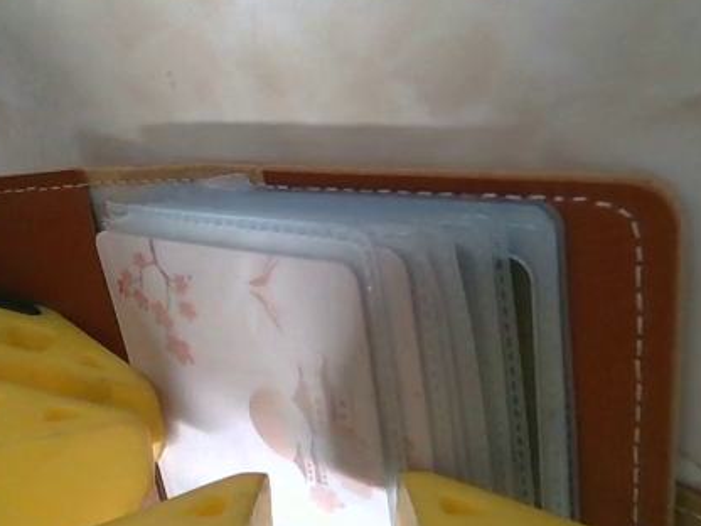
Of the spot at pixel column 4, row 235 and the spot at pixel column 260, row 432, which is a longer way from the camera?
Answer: The spot at pixel column 4, row 235
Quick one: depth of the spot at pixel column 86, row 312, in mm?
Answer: 130 millimeters
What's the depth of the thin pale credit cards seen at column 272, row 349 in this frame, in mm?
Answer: 98 millimeters
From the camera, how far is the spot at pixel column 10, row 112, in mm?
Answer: 144 millimeters
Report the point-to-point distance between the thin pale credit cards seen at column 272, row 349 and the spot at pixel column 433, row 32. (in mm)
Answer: 50 millimeters
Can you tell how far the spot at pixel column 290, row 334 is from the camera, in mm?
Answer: 95 millimeters
